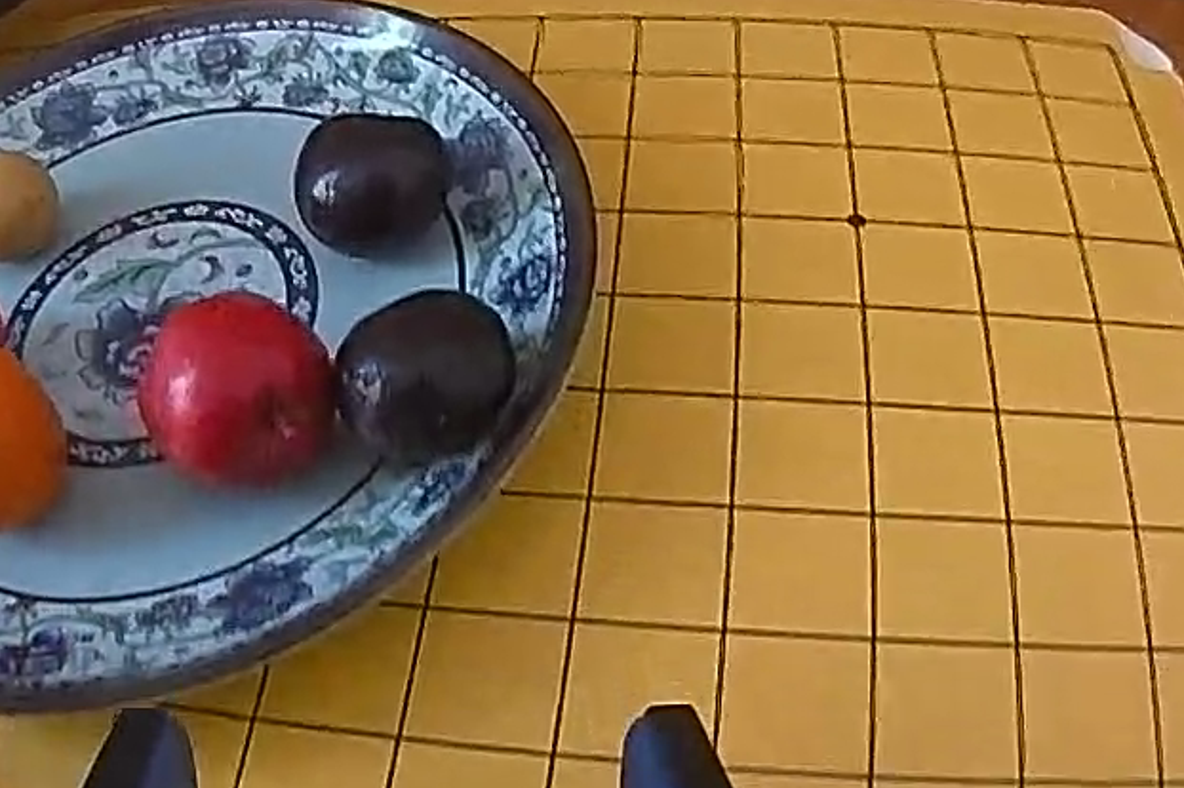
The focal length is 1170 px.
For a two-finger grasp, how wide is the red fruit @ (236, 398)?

3.2 centimetres

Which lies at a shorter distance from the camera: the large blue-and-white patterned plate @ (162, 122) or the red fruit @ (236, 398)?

the red fruit

